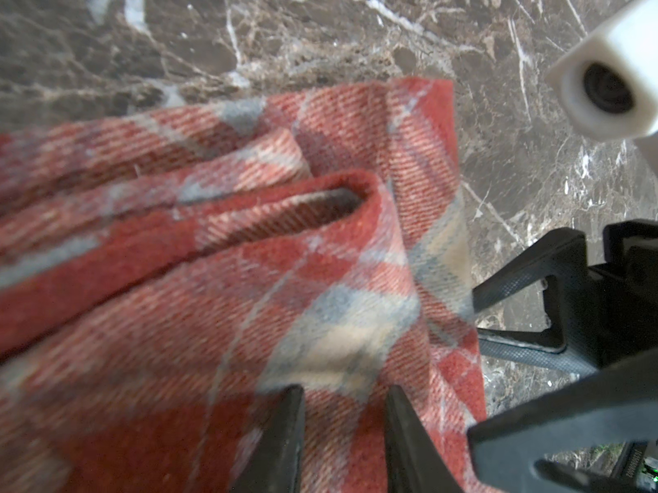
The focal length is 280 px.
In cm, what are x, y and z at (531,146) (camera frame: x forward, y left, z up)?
(19.8, -15.1, 7.0)

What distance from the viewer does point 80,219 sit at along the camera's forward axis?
0.226 ft

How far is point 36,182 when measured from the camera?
0.070 metres

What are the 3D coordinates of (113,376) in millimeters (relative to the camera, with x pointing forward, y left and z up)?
(67, 50, -28)

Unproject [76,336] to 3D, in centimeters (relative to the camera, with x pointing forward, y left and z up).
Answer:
(6.3, 5.5, -1.8)

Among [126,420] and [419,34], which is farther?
[419,34]

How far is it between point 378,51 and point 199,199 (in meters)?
0.113

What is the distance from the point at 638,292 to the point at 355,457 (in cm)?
12.2

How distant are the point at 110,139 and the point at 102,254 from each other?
2.9 centimetres

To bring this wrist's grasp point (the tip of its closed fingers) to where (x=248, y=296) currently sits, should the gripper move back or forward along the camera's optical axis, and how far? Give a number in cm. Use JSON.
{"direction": "back", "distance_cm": 1.7}

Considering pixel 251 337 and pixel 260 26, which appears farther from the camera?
pixel 260 26

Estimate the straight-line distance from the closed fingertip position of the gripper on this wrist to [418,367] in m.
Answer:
0.031

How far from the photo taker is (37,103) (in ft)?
0.258

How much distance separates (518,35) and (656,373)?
9.08 inches

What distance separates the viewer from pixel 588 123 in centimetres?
9.1

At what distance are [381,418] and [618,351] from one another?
0.115 m

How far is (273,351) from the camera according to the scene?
0.081 meters

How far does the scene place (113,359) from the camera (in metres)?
0.066

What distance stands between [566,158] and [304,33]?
0.788 ft

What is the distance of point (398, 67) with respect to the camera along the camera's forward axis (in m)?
0.140

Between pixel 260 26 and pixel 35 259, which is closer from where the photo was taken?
pixel 35 259

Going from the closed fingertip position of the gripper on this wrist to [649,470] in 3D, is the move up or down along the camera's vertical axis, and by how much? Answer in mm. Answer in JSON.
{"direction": "down", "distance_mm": 149}

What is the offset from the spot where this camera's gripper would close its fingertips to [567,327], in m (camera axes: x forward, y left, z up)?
(0.033, -0.111, 0.014)

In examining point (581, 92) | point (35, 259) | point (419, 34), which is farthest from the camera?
point (419, 34)

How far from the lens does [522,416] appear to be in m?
0.071

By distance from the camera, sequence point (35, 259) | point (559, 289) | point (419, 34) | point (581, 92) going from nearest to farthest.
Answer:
point (35, 259) → point (581, 92) → point (559, 289) → point (419, 34)

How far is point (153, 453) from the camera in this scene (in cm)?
7.1
